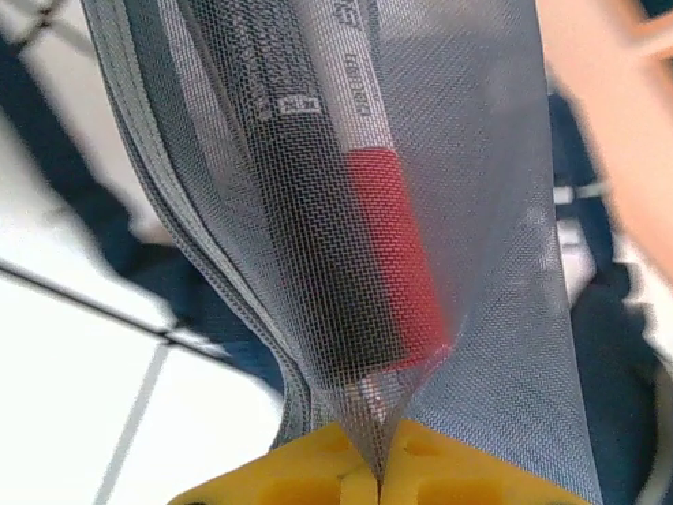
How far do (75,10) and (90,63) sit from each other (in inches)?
0.93

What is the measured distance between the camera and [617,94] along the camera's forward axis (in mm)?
468

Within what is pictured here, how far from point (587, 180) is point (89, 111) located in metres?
0.389

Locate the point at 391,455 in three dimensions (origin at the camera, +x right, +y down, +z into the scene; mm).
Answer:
(8, 29, 76)

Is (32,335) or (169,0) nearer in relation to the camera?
(169,0)

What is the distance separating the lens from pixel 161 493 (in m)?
0.222

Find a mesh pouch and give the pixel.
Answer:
(478, 126)

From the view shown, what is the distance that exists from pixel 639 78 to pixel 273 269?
48.0 cm

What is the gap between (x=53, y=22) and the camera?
229 mm

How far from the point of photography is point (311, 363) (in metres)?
0.080

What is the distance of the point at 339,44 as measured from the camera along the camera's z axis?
0.288 ft

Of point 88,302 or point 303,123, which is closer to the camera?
point 303,123

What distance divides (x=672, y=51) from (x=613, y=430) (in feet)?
1.011

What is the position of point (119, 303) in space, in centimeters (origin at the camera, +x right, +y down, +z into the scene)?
(-8.8, 2.1, 22.5)

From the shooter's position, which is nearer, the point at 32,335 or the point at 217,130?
the point at 217,130

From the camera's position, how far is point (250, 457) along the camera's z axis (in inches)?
9.83

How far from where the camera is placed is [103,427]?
213 millimetres

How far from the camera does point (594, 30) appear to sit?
421 millimetres
